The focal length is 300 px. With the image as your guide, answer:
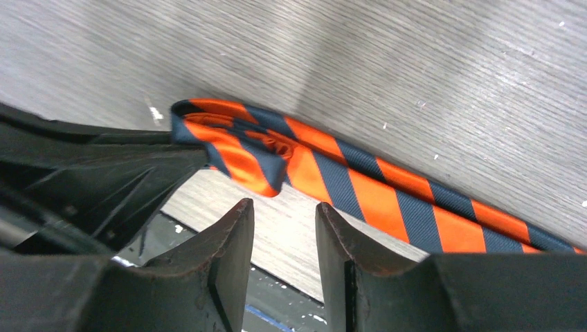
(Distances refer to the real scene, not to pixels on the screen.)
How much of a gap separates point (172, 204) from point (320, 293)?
15.8 cm

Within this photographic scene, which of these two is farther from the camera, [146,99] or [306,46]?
[146,99]

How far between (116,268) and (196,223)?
0.833 ft

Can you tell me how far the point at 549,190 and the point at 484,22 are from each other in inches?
3.89

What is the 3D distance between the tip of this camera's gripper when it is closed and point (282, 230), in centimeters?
10.1

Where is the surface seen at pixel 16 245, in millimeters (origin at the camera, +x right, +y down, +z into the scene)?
(-113, 32, 123)

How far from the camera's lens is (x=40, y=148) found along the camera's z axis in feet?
0.407

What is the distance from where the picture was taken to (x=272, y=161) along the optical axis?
18.0 centimetres

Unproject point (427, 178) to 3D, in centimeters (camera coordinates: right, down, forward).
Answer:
(8.4, 0.5, 18.2)

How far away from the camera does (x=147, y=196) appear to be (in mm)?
176

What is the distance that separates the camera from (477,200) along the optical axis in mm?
178

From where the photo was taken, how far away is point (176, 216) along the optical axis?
282mm

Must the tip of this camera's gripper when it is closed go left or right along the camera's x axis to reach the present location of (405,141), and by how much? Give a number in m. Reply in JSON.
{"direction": "right", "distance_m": 0.071}

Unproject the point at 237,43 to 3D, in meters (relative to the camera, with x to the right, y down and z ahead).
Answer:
(-0.032, -0.076, 0.179)

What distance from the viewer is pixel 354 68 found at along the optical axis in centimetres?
16.5

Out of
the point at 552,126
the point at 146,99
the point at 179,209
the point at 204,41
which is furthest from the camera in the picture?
the point at 179,209

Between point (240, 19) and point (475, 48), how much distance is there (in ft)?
0.408

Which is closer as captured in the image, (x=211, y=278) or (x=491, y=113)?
(x=211, y=278)

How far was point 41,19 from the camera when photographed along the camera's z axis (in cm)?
21.7

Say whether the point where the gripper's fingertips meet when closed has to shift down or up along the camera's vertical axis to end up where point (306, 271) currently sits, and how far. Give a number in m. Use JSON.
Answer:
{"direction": "down", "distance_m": 0.071}

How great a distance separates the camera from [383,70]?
16.0 cm

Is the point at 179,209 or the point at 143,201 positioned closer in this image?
the point at 143,201

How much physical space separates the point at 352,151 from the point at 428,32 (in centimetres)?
7.5

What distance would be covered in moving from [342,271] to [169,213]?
0.249 meters

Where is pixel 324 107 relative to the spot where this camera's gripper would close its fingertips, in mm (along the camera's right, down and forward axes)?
(24, -56, 32)

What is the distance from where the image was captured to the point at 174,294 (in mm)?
48

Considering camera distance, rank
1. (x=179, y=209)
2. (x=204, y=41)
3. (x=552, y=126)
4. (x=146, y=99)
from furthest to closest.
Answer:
(x=179, y=209), (x=146, y=99), (x=204, y=41), (x=552, y=126)
